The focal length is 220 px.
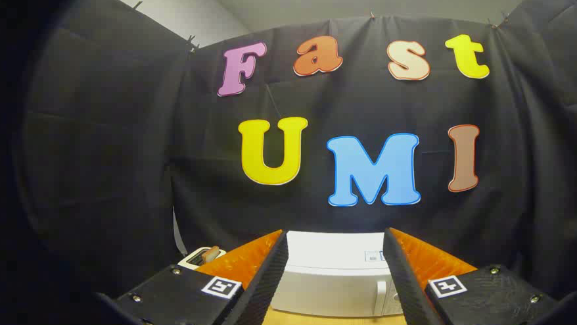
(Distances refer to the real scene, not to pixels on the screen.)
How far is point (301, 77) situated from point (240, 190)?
0.617m

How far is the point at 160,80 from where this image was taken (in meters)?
0.941

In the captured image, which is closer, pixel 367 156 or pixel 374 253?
pixel 374 253

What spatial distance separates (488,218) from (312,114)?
0.915 meters

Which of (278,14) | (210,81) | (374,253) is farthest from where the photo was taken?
(278,14)

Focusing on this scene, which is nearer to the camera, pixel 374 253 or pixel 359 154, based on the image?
pixel 374 253

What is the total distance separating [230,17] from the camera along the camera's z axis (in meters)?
1.846

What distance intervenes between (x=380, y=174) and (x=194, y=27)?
6.744 ft

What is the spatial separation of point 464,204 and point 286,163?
0.747m

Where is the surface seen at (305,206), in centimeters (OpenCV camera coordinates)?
(6.3, 19.7, 83.0)

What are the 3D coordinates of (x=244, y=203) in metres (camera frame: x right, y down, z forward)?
(-0.200, 0.205, 0.922)

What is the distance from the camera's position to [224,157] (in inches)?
37.36

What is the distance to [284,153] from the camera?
0.859 m

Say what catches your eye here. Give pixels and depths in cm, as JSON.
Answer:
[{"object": "handle", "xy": [380, 295], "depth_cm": 41.3}, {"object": "small pale tray", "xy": [196, 258], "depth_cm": 67.2}]

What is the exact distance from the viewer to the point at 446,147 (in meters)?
0.640

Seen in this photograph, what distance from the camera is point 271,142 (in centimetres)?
88.0

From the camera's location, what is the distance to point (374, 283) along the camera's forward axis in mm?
417

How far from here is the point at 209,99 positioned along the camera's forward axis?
3.300 ft
